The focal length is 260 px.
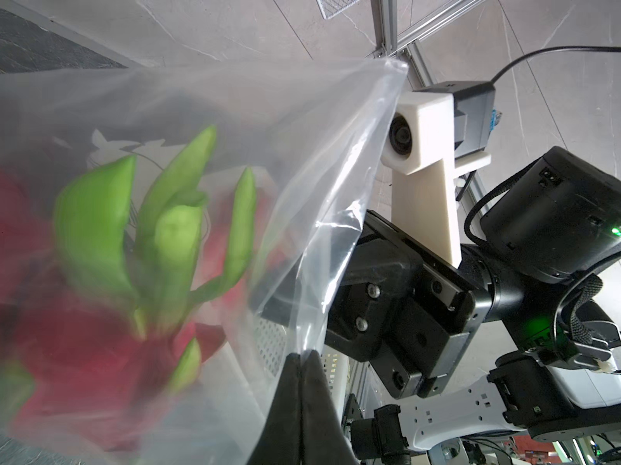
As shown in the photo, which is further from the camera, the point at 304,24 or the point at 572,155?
the point at 304,24

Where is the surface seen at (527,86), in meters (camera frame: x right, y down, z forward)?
(0.547, -0.347, 0.662)

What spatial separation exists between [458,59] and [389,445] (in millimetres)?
863

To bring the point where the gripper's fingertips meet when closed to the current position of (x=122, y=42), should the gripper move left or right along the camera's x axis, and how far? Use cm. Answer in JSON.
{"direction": "left", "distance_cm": 29.1}

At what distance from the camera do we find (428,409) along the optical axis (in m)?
0.471

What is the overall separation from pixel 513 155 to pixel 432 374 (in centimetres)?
78.7

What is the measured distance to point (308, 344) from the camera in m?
0.077

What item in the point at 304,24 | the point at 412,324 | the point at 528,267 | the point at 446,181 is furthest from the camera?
the point at 304,24

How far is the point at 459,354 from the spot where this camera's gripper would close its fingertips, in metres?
0.075

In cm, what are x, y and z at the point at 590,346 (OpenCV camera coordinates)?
(18.1, 6.9, 17.8)

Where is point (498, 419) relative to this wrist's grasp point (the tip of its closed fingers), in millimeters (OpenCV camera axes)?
(270, 202, 293)

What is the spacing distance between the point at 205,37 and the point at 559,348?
1.948ft

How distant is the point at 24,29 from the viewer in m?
0.270

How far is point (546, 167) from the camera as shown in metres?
0.144

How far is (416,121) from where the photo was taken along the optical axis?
103 millimetres

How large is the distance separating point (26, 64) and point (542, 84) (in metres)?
0.979

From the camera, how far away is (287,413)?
0.067m

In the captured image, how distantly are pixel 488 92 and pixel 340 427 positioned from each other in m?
0.147

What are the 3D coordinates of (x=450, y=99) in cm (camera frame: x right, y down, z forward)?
(6.0, -5.4, 11.2)

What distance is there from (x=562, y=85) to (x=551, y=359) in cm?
76.2

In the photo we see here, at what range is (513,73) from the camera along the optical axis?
0.665m

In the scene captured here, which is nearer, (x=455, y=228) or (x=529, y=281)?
(x=455, y=228)

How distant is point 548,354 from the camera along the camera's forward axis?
0.622ft

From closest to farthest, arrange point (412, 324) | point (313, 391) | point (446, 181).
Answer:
point (313, 391) → point (446, 181) → point (412, 324)

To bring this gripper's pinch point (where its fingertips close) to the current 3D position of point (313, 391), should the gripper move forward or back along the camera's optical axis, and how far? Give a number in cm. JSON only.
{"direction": "back", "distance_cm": 2.3}

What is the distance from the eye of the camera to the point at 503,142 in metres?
0.703

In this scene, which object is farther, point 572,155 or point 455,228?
point 572,155
